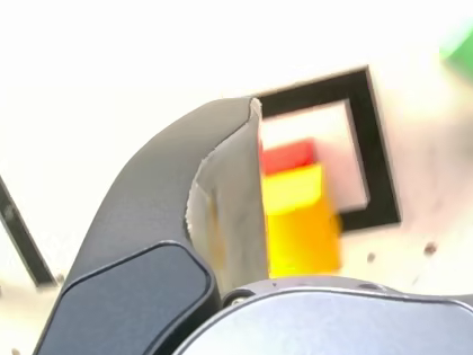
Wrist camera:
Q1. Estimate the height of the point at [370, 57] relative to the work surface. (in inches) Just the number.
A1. 0.0

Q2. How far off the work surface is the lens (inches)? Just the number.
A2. 10.2

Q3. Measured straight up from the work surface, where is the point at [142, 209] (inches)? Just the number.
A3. 7.6

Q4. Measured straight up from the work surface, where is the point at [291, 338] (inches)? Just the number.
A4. 8.5

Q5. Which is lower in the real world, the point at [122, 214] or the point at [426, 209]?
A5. point at [426, 209]

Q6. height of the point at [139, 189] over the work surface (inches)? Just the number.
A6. 7.4

